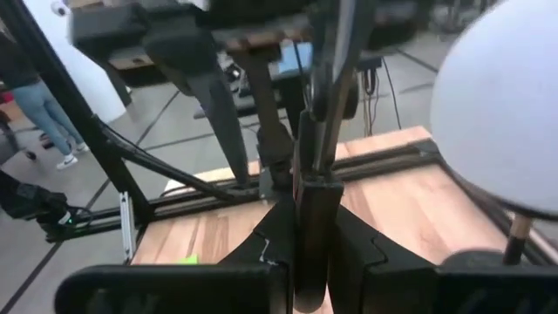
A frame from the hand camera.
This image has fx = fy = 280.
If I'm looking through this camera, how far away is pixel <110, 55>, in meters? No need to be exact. The depth is 0.14 meters.
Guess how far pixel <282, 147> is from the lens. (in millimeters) 620 millimeters, roughly.
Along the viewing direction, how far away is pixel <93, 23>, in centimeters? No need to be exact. The depth is 13 centimeters.
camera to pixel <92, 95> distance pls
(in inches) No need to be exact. Roughly 150 inches.
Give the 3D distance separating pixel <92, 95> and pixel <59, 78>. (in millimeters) It comes to 3979 millimeters.
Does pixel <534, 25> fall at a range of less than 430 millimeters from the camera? yes
